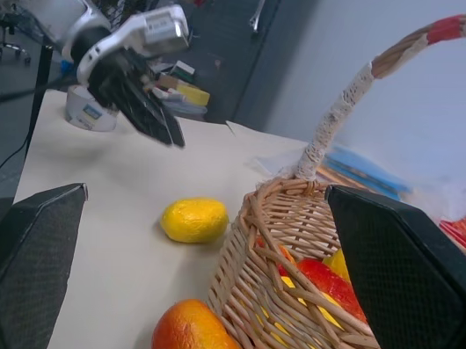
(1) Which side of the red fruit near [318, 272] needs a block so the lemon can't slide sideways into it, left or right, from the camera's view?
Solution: Left.
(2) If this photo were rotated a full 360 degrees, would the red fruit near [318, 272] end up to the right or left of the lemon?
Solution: Right.
